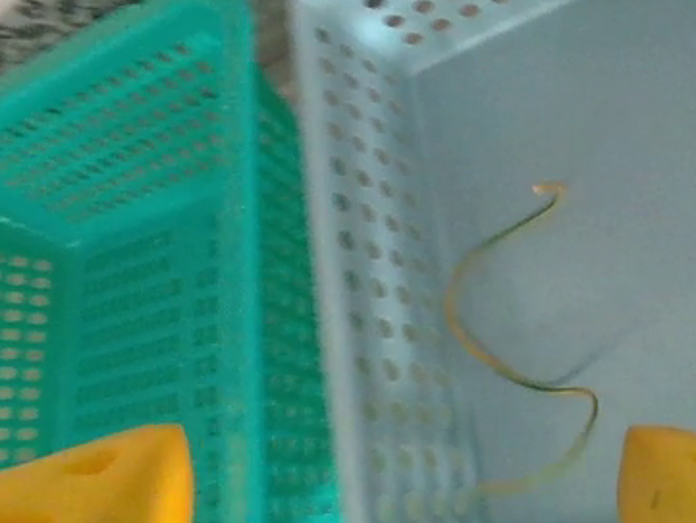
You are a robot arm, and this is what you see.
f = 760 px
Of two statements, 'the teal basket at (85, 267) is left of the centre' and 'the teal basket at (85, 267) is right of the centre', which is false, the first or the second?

The second

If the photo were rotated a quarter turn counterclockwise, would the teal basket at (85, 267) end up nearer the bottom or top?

Bottom

